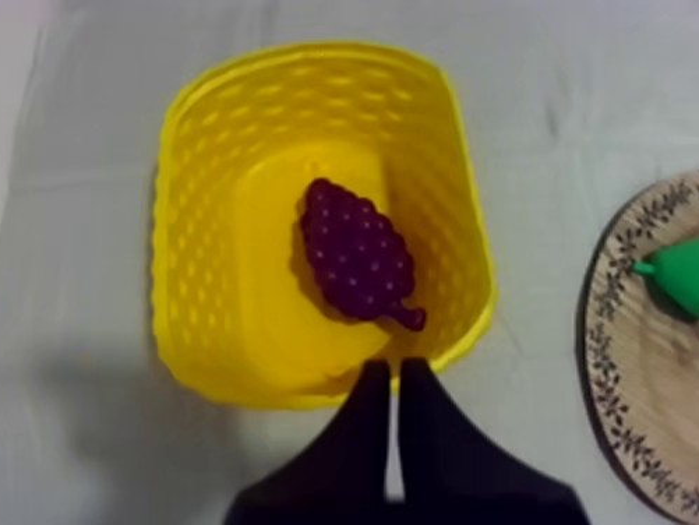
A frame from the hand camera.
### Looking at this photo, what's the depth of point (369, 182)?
Close to 17.0in.

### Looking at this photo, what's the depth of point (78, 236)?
Close to 17.0in.

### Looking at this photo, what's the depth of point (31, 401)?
Close to 15.3in.

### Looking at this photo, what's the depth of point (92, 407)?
Close to 15.2in.

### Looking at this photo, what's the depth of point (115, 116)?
Close to 18.5in.

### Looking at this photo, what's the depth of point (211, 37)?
Close to 19.5in.

